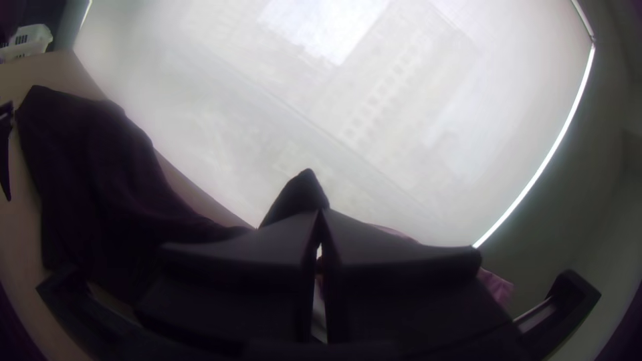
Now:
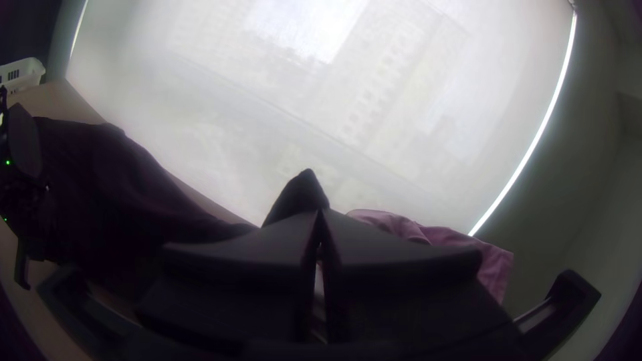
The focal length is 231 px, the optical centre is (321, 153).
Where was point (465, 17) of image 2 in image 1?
[478, 35]
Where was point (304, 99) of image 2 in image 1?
[310, 98]
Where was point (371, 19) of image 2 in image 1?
[386, 26]
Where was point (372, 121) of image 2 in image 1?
[375, 127]
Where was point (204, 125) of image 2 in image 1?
[207, 113]
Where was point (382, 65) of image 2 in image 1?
[392, 73]
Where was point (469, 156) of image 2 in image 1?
[467, 172]
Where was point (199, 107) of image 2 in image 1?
[204, 94]
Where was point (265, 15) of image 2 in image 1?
[281, 10]
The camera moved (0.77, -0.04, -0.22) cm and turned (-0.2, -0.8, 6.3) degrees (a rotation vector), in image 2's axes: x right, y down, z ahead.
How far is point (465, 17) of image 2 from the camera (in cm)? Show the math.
Match in image 1: (478, 35)
Lens distortion: too large to triangulate
Depth by eye ≈ 42.7 cm
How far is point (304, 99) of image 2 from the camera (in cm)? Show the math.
Match in image 1: (310, 98)
Lens distortion: small
Without the rotation = (310, 98) rotated by (0.2, 0.8, -6.3) degrees = (307, 99)
Parallax in x = 307 - 304 = 3 px, too small to triangulate
Depth by eye ≈ 54.0 cm
